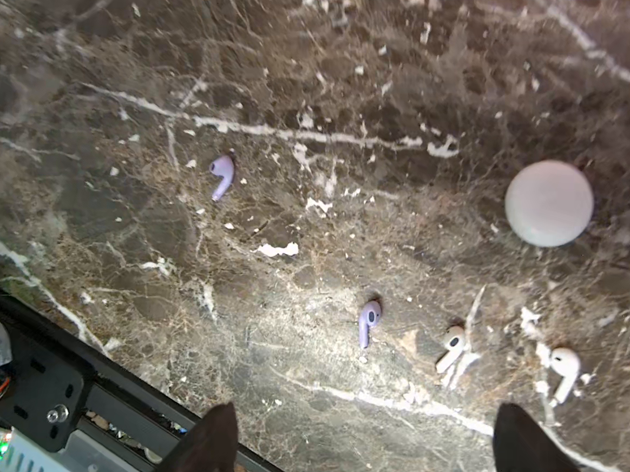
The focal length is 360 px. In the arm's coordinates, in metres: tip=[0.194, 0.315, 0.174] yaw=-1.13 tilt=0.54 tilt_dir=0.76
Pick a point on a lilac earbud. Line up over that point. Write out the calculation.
Lilac earbud: pixel (372, 311)
Spot straight below the gripper: (406, 303)
Gap right in the picture ≈ -0.023 m
Gap up in the picture ≈ -0.004 m
Picture right, in the arm's axes = (cos(yaw), sin(yaw)) = (cos(-1.13), sin(-1.13)) = (0.427, -0.904)
Picture up, in the arm's axes = (-sin(yaw), cos(yaw)) = (0.904, 0.427)
Move = gap right × picture right + gap up × picture up = -0.023 × (0.427, -0.904) + (-0.004) × (0.904, 0.427) = (-0.013, 0.019) m
Target = tip + move = (0.194, 0.315) + (-0.013, 0.019) = (0.181, 0.334) m
Distance to move = √((-0.013)² + 0.019²) = 0.023 m
Lined up before moving (within 0.02 m)? 0.023 ≥ 0.02, so no
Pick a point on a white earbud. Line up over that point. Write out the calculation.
White earbud: pixel (563, 356)
Spot straight below the gripper: (406, 303)
Gap right in the picture ≈ 0.099 m
Gap up in the picture ≈ -0.025 m
Picture right, in the arm's axes = (cos(yaw), sin(yaw)) = (cos(-1.13), sin(-1.13)) = (0.427, -0.904)
Picture up, in the arm's axes = (-sin(yaw), cos(yaw)) = (0.904, 0.427)
Move = gap right × picture right + gap up × picture up = 0.099 × (0.427, -0.904) + (-0.025) × (0.904, 0.427) = (0.020, -0.100) m
Target = tip + move = (0.194, 0.315) + (0.020, -0.100) = (0.214, 0.215) m
Distance to move = √(0.020² + (-0.100)²) = 0.102 m
Lined up before moving (within 0.02 m)? 0.102 ≥ 0.02, so no
